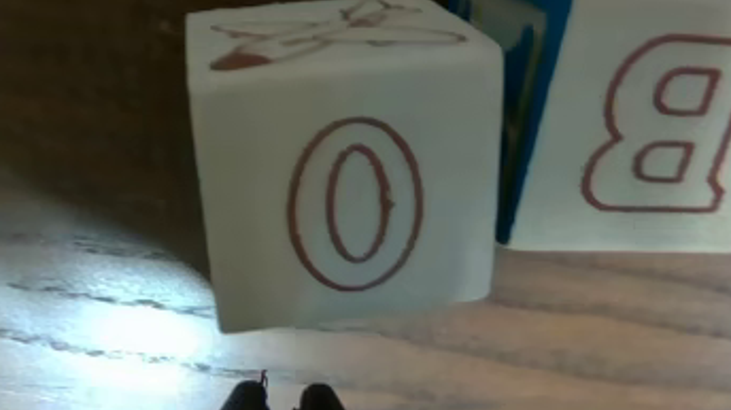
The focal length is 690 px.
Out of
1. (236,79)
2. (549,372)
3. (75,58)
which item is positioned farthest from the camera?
(549,372)

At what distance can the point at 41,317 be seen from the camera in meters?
0.100

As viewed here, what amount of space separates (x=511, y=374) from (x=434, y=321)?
2.0 centimetres

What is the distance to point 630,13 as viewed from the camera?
6.6cm

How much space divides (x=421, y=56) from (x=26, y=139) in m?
0.057

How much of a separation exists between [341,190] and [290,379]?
0.198ft

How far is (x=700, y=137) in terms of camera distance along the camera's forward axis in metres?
0.074

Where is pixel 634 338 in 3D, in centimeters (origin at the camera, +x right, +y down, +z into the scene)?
(4.7, 2.4, 13.0)

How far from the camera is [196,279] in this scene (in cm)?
10.3

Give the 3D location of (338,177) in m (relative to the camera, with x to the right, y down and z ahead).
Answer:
(-0.003, -0.003, 0.065)

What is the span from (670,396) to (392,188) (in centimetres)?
9.9

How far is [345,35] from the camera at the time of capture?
7.1cm

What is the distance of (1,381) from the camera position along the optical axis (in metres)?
0.103

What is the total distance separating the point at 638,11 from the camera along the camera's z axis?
66mm

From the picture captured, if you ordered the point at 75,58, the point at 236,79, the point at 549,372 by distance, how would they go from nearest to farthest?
1. the point at 236,79
2. the point at 75,58
3. the point at 549,372

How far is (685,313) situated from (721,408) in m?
0.028

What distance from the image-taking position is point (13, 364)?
103 millimetres

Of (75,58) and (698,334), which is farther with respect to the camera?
(698,334)

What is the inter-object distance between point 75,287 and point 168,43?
4.0 cm

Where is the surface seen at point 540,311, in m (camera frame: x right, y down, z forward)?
(0.029, 0.018, 0.122)

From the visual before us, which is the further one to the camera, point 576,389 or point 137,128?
point 576,389

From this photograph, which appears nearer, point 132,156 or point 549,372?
point 132,156

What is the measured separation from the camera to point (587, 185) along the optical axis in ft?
0.241
